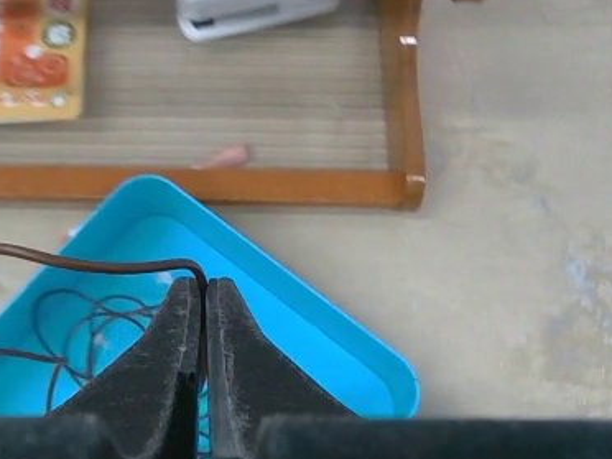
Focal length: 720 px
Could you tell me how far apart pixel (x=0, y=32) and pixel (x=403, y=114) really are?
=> The distance is about 25.2 centimetres.
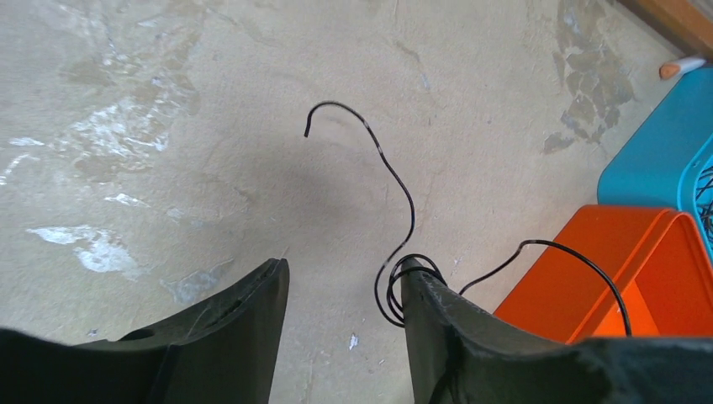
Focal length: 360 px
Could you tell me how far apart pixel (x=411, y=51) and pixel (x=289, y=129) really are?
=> The distance is about 8.4 centimetres.
